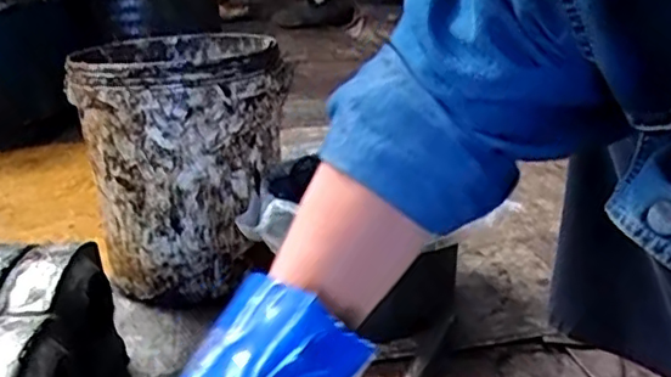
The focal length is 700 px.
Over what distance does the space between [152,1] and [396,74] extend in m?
1.37

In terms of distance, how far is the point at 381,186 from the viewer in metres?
0.39

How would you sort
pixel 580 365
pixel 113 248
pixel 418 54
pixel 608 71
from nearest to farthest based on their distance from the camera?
pixel 608 71
pixel 418 54
pixel 580 365
pixel 113 248

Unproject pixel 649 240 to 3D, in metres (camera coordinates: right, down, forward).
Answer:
(0.138, 0.023, 0.305)

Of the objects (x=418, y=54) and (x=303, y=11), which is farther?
(x=303, y=11)

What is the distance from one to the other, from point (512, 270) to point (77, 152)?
881mm

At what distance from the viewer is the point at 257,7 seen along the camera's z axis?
2.55 metres

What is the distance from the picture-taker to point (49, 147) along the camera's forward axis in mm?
1445

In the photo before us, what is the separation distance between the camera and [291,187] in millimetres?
991

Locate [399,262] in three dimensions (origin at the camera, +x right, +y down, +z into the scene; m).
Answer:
(0.038, 0.044, 0.413)

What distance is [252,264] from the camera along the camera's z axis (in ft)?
3.20

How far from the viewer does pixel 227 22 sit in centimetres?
247.9

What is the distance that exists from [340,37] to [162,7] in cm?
81.9

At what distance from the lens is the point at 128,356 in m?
0.89

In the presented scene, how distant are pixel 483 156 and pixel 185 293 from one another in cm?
66.6

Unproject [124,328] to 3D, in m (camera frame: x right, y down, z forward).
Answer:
(-0.282, 0.188, 0.931)

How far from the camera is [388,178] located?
0.39 metres

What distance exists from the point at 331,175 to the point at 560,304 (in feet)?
0.98

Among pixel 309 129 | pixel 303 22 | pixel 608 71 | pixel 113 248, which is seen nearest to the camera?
pixel 608 71

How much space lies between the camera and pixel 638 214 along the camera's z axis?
0.31 meters

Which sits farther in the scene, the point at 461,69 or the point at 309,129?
the point at 309,129

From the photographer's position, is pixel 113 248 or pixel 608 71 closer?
pixel 608 71

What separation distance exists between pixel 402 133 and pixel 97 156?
63.5cm
